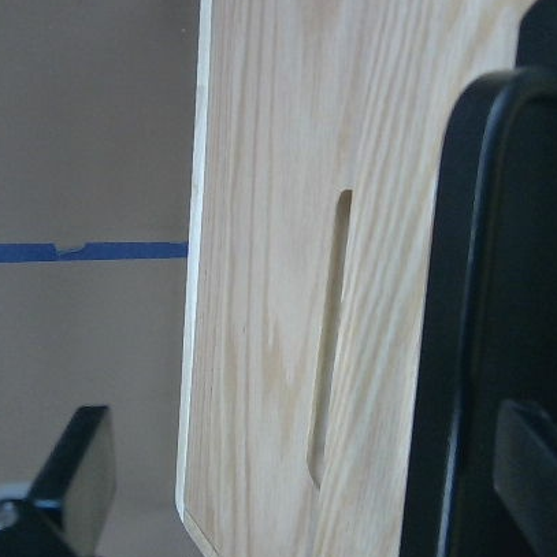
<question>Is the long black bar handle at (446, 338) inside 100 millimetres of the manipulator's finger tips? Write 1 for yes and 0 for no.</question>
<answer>1</answer>
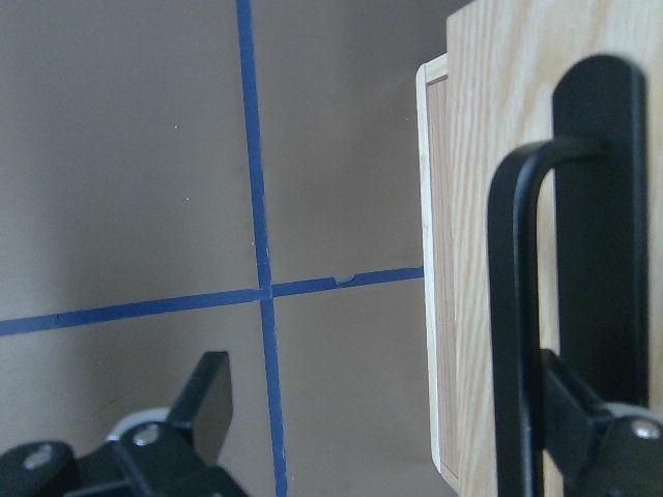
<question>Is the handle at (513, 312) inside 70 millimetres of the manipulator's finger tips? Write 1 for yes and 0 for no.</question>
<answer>1</answer>
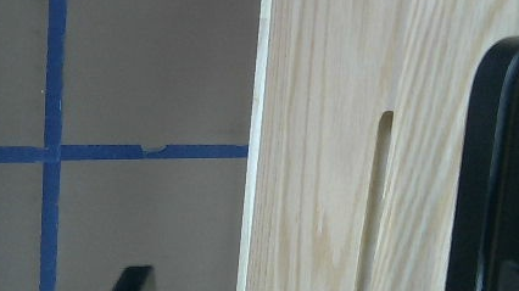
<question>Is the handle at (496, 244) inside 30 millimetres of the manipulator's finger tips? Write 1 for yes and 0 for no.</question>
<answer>0</answer>
